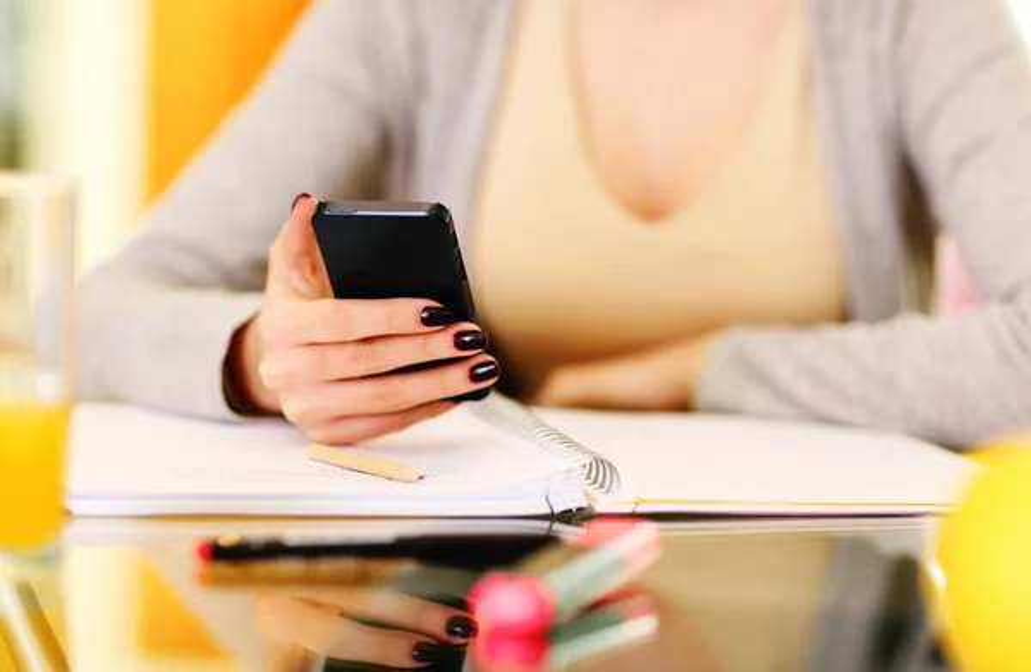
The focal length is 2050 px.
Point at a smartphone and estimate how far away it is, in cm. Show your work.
Pixel: (396, 256)
Opposite edges: (318, 205), (475, 311)
Apparent span = √((475 − 318)² + (311 − 205)²) = 189 px
Real span ≈ 8.4 cm
Distance from the camera = focal length × real span / apparent span = 2050 × 8.4 / 189 = 91.1 cm
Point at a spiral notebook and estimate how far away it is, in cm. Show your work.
Pixel: (507, 470)
Opposite edges: (74, 463), (968, 470)
Apparent span = √((968 − 74)² + (470 − 463)²) = 894 px
Real span ≈ 41.9 cm
Distance from the camera = focal length × real span / apparent span = 2050 × 41.9 / 894 = 96.1 cm
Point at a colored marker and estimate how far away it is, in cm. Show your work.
Pixel: (564, 578)
Opposite edges: (476, 619), (657, 535)
Apparent span = √((657 − 476)² + (619 − 535)²) = 200 px
Real span ≈ 7.2 cm
Distance from the camera = focal length × real span / apparent span = 2050 × 7.2 / 200 = 73.8 cm
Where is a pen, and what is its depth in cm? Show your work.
Pixel: (375, 547)
Opposite edges: (196, 550), (554, 540)
Apparent span = √((554 − 196)² + (550 − 540)²) = 358 px
Real span ≈ 14.3 cm
Distance from the camera = focal length × real span / apparent span = 2050 × 14.3 / 358 = 81.9 cm
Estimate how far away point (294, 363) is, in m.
0.991
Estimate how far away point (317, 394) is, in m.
0.988
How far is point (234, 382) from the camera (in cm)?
108.4
